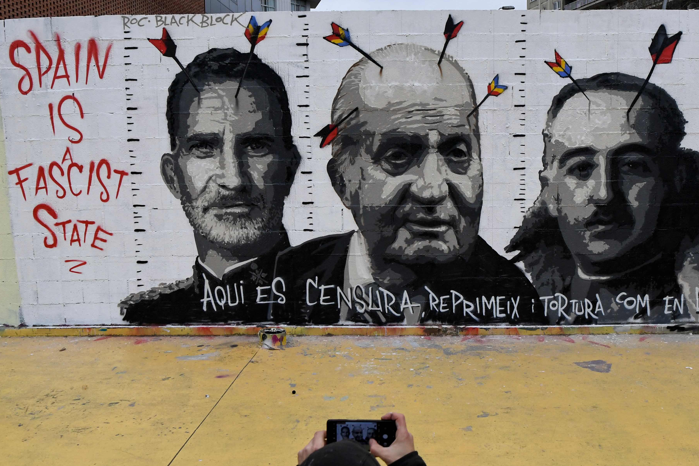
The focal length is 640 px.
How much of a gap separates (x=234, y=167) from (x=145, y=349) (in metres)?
2.13

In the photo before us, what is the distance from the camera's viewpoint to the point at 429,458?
151 inches

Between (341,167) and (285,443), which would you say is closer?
(285,443)

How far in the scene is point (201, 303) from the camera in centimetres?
719

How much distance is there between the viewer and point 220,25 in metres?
7.02

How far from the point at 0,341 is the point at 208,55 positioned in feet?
12.6

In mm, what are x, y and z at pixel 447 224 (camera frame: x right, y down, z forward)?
(1070, -85, 6873)

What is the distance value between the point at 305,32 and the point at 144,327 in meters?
3.68

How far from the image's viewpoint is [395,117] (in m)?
6.84

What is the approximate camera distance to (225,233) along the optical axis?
23.3ft

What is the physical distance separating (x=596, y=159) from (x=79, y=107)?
5.60 meters

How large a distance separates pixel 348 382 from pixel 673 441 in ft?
8.35

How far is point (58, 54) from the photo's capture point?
7.18m

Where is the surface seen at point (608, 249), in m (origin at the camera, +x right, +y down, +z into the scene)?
(2.81, 0.18, 6.73)

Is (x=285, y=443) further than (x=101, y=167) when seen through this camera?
No

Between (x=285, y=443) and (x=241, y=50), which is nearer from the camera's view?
(x=285, y=443)

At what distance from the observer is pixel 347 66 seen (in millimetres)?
6907

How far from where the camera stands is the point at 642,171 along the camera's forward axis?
21.8 feet

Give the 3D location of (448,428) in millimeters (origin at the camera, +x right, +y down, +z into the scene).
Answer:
(686, 1349, 4286)

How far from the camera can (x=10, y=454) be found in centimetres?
414

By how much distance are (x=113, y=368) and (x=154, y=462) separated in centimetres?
226
